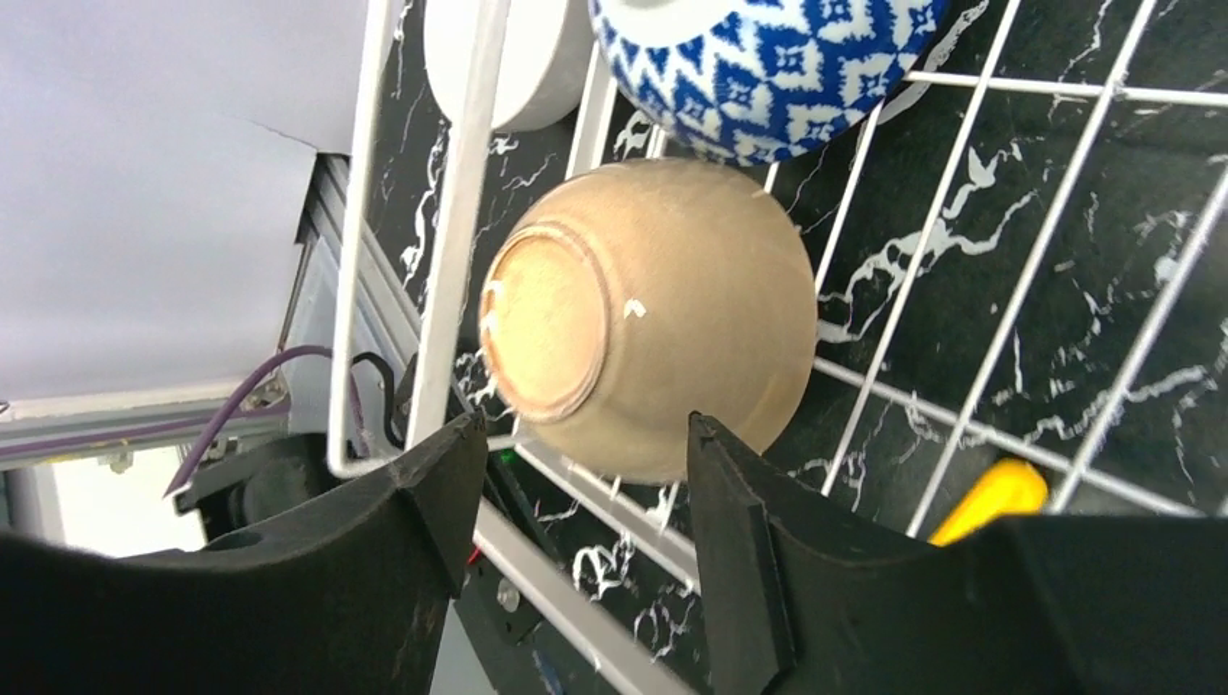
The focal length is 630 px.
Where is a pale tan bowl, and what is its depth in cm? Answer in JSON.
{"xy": [650, 314], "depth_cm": 16.5}
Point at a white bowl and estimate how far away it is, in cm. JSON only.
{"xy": [548, 44], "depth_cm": 25.8}
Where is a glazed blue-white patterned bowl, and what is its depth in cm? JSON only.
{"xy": [756, 76], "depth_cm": 16.1}
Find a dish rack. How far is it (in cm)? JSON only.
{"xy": [598, 637], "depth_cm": 17.8}
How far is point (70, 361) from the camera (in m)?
0.540
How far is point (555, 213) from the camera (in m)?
0.183
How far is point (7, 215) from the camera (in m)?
0.435
